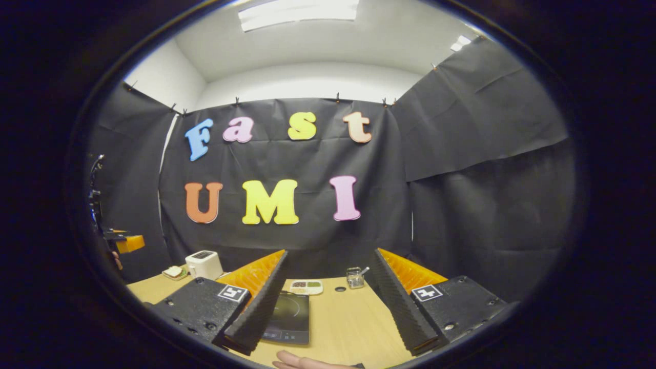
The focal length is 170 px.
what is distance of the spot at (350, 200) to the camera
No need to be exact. 1.02 meters.
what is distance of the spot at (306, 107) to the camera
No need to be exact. 1.17 meters.
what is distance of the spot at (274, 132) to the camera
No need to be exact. 1.10 meters.
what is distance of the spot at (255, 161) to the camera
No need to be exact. 1.04 meters.
